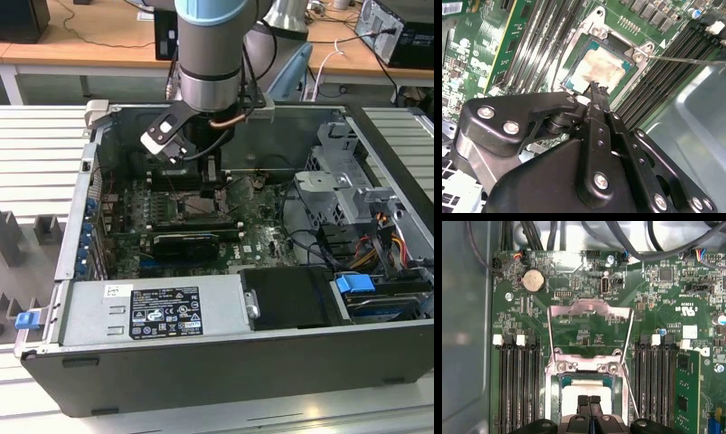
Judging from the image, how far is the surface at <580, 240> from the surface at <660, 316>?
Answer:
Best guess: 4.3 inches.
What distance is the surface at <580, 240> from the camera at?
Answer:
Close to 8.1 inches.
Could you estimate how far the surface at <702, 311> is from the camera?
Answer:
Estimated at 7.6 inches.
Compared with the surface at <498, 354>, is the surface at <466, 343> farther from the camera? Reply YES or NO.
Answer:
NO
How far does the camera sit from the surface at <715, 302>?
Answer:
Looks like 7.6 inches.
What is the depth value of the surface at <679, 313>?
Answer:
Somewhere near 7.6 inches.
